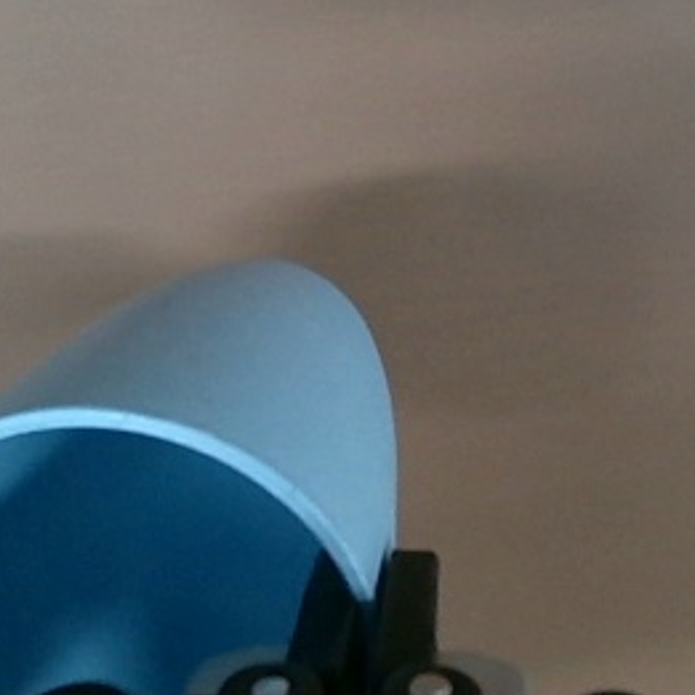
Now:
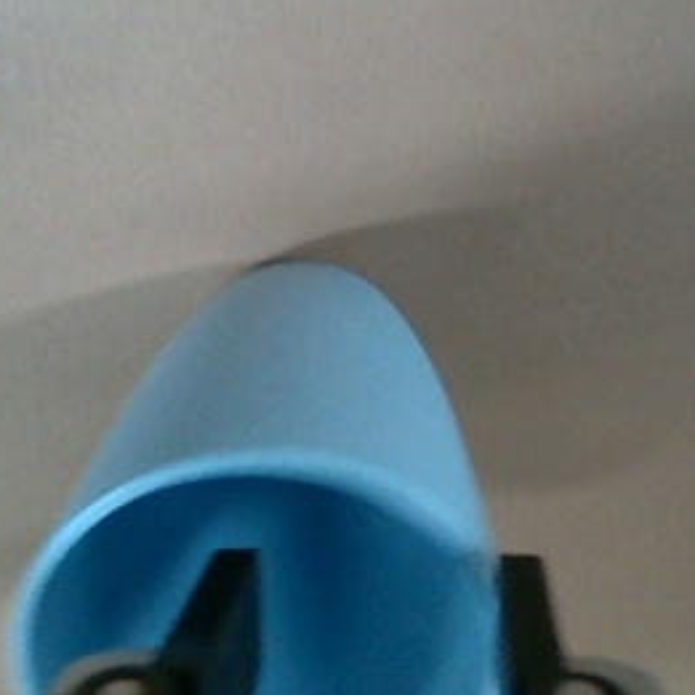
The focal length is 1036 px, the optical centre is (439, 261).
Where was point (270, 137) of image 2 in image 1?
[34, 201]
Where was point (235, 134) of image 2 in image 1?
[4, 196]
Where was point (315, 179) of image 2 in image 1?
[71, 239]
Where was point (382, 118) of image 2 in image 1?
[131, 193]
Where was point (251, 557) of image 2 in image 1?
on the gripper
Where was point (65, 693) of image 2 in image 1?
on the gripper
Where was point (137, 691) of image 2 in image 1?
on the gripper
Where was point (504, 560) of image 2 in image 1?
on the gripper
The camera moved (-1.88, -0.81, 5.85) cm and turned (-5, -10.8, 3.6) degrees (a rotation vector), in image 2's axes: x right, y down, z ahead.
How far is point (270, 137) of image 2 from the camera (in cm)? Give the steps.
Match in image 1: (34, 201)
Lens distortion: small
Corrected for the turn = (34, 201) rotated by (5, 10.8, -3.6) degrees = (238, 134)
Shift in x = 238 - 270 = -32 px
Pixels from centre = 238 - 439 = -201 px
Depth = (focal length * move right - pixels from centre * move ahead) / shift = (1036 * (-1.88) - (-201) * 5.85) / (-32) = (-1947.68 - (-1175.85)) / (-32) = -771.83 / (-32) = 24.1 cm
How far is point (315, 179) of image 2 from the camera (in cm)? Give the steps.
Match in image 1: (71, 239)
Lens distortion: small
Corrected for the turn = (71, 239) rotated by (5, 10.8, -3.6) degrees = (275, 167)
Shift in x = 275 - 315 = -40 px
Pixels from centre = 275 - 439 = -164 px
Depth = (focal length * move right - pixels from centre * move ahead) / shift = (1036 * (-1.88) - (-164) * 5.85) / (-40) = (-1947.68 - (-959.4)) / (-40) = -988.28 / (-40) = 24.7 cm
